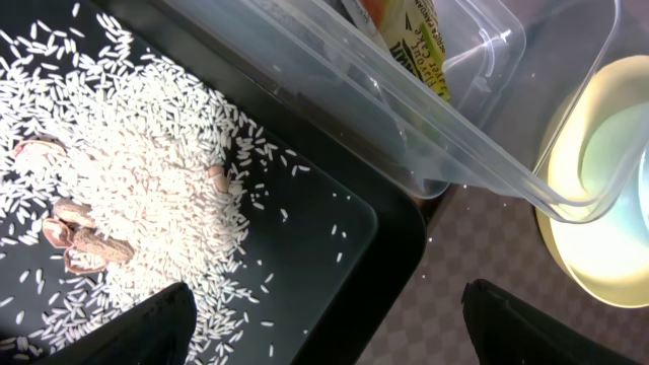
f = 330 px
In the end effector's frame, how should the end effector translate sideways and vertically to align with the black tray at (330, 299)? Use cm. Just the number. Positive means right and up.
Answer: (0.2, -8.2)
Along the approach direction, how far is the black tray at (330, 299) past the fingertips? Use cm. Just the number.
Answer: 8.1
